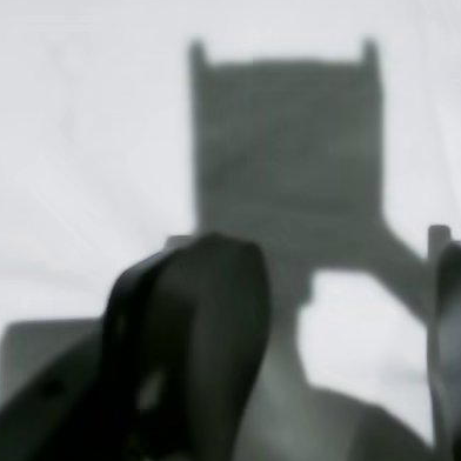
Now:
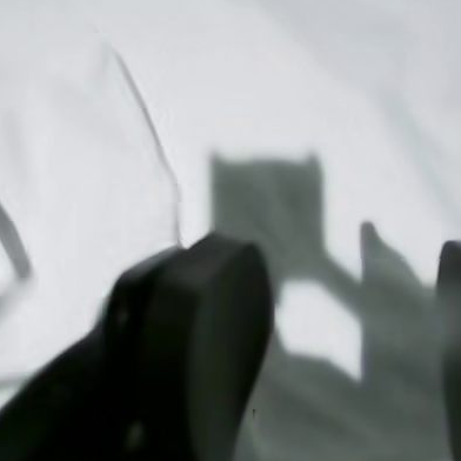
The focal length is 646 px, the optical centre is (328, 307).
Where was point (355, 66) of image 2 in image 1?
out of view
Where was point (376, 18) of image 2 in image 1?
out of view
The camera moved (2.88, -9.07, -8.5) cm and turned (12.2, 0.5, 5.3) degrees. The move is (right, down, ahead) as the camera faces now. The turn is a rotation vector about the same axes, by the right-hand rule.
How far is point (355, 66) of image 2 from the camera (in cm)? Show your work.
In image 1: out of view, so can't triangulate
Estimated depth ≈ 23.6 cm
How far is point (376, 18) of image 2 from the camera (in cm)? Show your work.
In image 1: out of view, so can't triangulate
Estimated depth ≈ 24.0 cm
